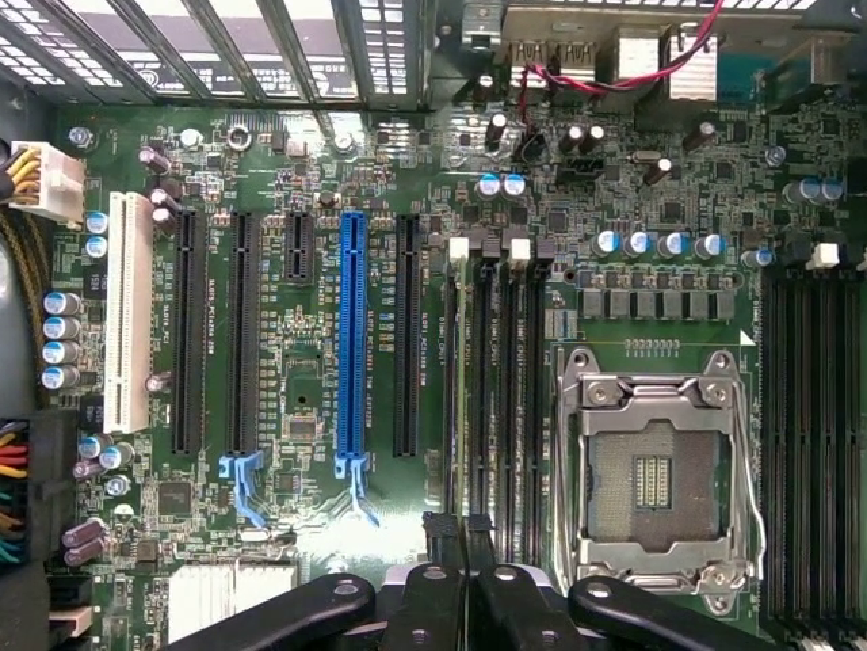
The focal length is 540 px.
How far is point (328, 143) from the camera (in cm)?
20.6
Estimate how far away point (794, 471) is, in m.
0.21
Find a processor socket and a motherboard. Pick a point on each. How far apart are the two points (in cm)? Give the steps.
Processor socket: at (654, 474), depth ≈ 20.5 cm
Motherboard: at (381, 324), depth ≈ 20.5 cm
Offset in the image plane ≈ 12.0 cm
Depth offset = 20.5 - 20.5 = 0.0 cm
Distance = √(offset in the image plane² + depth offset²) = √(12.0² + 0.0²) = 12.0 cm
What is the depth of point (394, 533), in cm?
20.4
